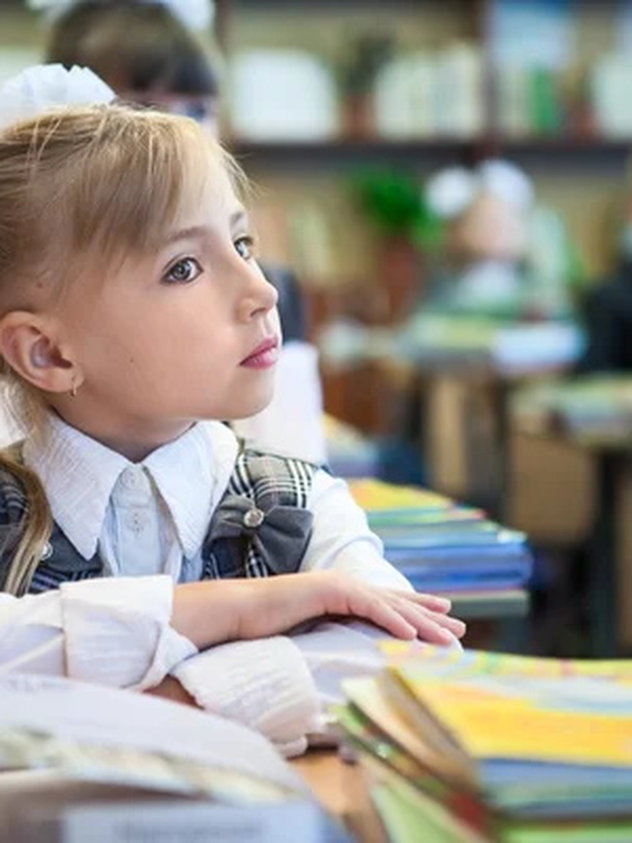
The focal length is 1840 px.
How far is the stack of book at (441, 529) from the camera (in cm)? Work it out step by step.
Endpoints: (354, 496), (532, 564)
Real size ≈ 18.6 cm
Size in the image = √((532 - 354)² + (564 - 496)²) = 191 px
Depth = focal length · real size / size in the image = 1840 · 18.6 / 191 = 179.2 cm
